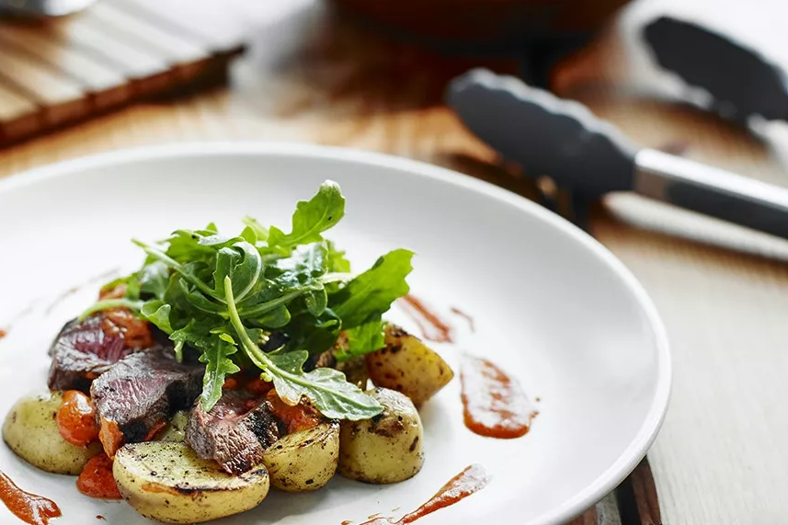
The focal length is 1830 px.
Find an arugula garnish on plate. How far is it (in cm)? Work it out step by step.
Position in the image: (269, 302)
Edges: (117, 281), (382, 322)
Size in the image = √((382 − 117)² + (322 − 281)²) = 268 px
Actual size ≈ 8.6 cm
Distance = focal length × actual size ÷ size in the image = 1830 × 8.6 ÷ 268 = 58.7 cm
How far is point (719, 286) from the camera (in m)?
0.705
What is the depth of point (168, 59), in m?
0.866
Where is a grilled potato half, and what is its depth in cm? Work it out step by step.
Position in the image: (183, 483)
Edges: (111, 470), (263, 498)
Size in the image = √((263 − 111)² + (498 − 470)²) = 155 px
Actual size ≈ 4.5 cm
Distance = focal length × actual size ÷ size in the image = 1830 × 4.5 ÷ 155 = 53.1 cm
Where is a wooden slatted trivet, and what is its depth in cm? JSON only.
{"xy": [39, 83], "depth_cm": 83.8}
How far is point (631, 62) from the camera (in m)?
0.904
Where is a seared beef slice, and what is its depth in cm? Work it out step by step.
Position in the image: (142, 394)
Edges: (99, 425), (198, 363)
Size in the image = √((198 − 99)² + (425 − 363)²) = 117 px
Actual size ≈ 3.6 cm
Distance = focal length × actual size ÷ size in the image = 1830 × 3.6 ÷ 117 = 56.3 cm
